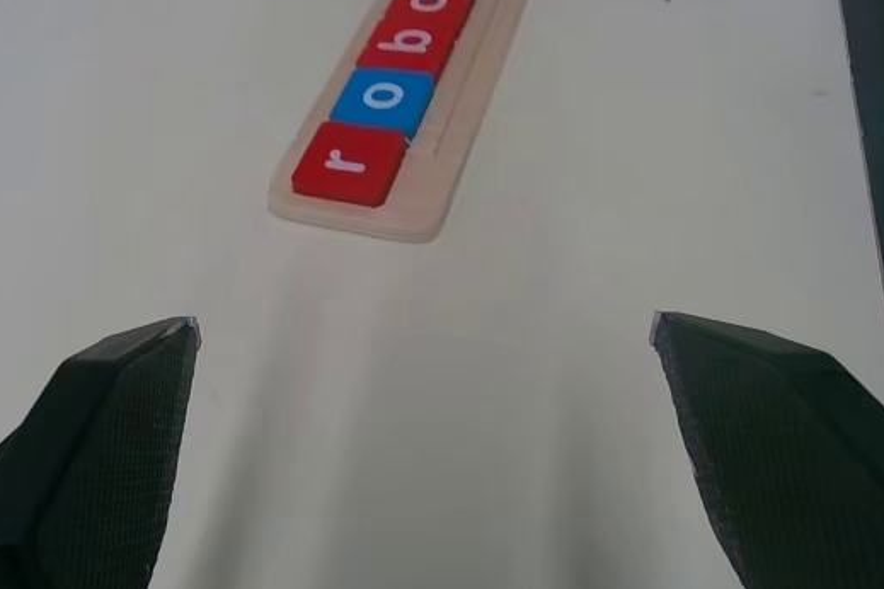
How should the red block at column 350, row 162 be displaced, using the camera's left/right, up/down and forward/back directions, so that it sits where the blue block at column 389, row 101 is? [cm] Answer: right 1.4, then up 2.6, then forward 1.4
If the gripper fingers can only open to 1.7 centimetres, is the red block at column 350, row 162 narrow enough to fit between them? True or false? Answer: false
